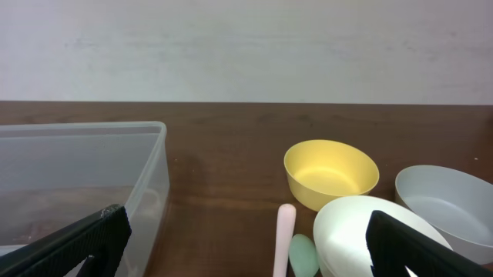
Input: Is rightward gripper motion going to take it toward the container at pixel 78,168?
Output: No.
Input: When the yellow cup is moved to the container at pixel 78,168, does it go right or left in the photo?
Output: left
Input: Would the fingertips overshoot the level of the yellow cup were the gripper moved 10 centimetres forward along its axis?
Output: No.
